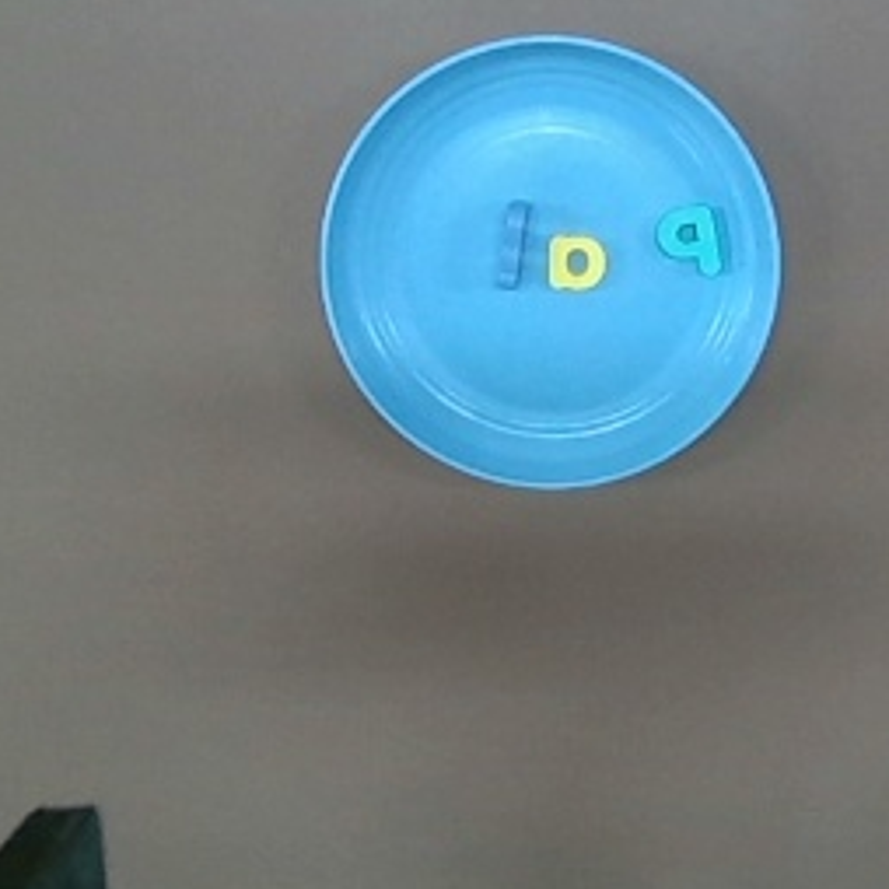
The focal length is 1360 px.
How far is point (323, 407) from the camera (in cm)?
62.5
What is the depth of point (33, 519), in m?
0.64
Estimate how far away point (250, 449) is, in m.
0.63
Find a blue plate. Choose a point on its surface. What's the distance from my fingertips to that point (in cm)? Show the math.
Where the fingertips would meet: pixel (510, 836), depth ≈ 16.4 cm
Blue plate: pixel (551, 236), depth ≈ 60.3 cm
Ahead = object depth - fingertip depth = 60.3 - 16.4 = 43.9 cm
Right of the fingertips ≈ -0.9 cm
Down from the fingertips ≈ -10.1 cm
Distance = sqrt(ahead^2 + right^2 + down^2) = sqrt(43.9^2 + (-0.9)^2 + (-10.1)^2) = 45.1 cm
